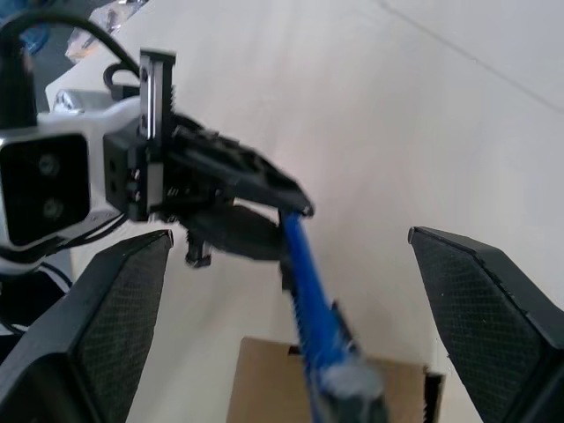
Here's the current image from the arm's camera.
Prompt: Using depth, how far is the point at x=97, y=305 from the point at x=291, y=193 (meters)? Answer in a sentence.
Response: The actual distance between the point at x=97, y=305 and the point at x=291, y=193 is close to 0.095 metres.

Prompt: Work out how far the point at x=293, y=14 is from the camera's viewpoint. (in meters) Answer in a sentence.
Response: Looking through the camera, the point at x=293, y=14 is about 0.371 metres away.

Prompt: Find the distance between the point at x=291, y=193 and the camera. (in meters) Answer in a sentence.
Response: Seen from the camera, the point at x=291, y=193 lies at a depth of 0.145 metres.

Prompt: How far back from the lens is the point at x=155, y=143 (meters)? Answer in a sentence.
Response: Measured from the camera, the point at x=155, y=143 is 0.143 metres away.

Prompt: does the point at x=158, y=96 sit further than 0.2 metres away from the lens
(yes/no)
Response: no

Prompt: Is the point at x=97, y=305 or is the point at x=159, y=152 the farther one from the camera? Answer in a sentence.
Response: Comparing how far the point at x=97, y=305 and the point at x=159, y=152 are from the camera, the farther is the point at x=159, y=152.

Prompt: the depth at the point at x=492, y=86 (meters)? Answer in a sentence.
Response: The z-distance from the camera to the point at x=492, y=86 is 0.235 metres.

